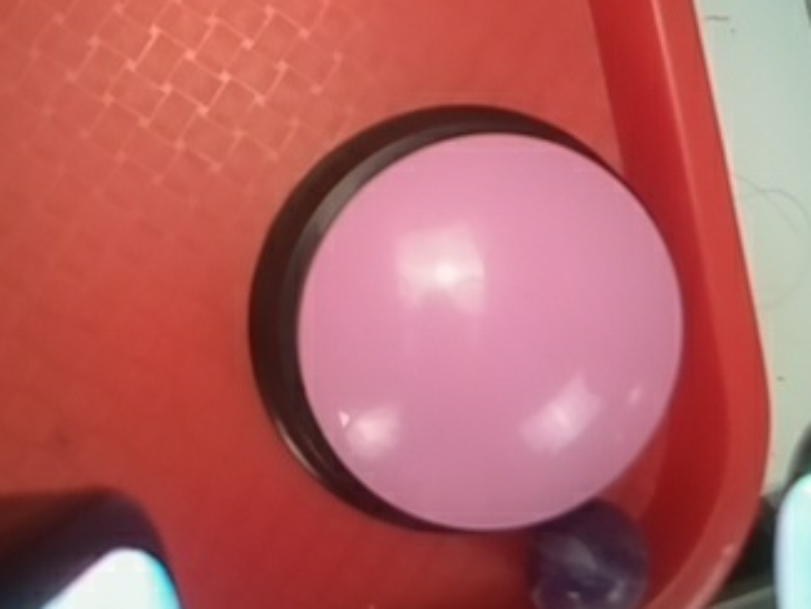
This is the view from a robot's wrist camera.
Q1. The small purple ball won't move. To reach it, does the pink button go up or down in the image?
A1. Down.

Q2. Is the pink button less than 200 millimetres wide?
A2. Yes.

